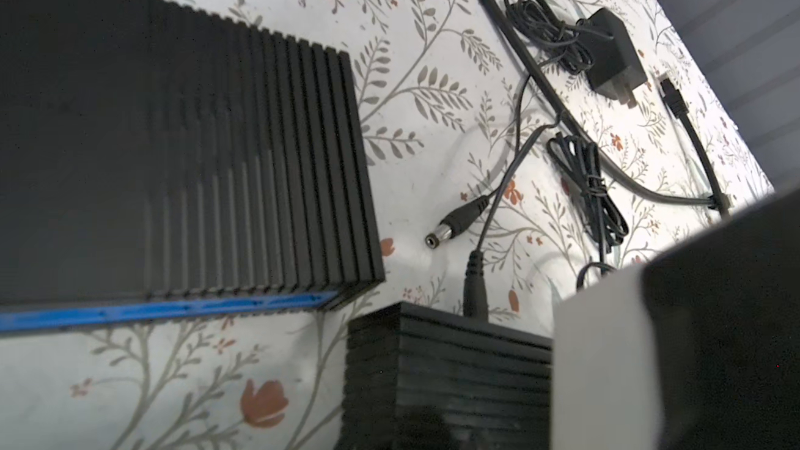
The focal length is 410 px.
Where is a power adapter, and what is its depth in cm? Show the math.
Location: (615, 74)
Opposite edges: (587, 70), (636, 50)
Apparent span = sqrt((636 - 587)**2 + (70 - 50)**2) = 53 px
True span ~ 3.5 cm
Distance from the camera = focal length * true span / apparent span = 410 * 3.5 / 53 = 27.1 cm
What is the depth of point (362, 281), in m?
0.099
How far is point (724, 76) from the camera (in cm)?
54.0
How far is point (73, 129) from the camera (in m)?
0.075
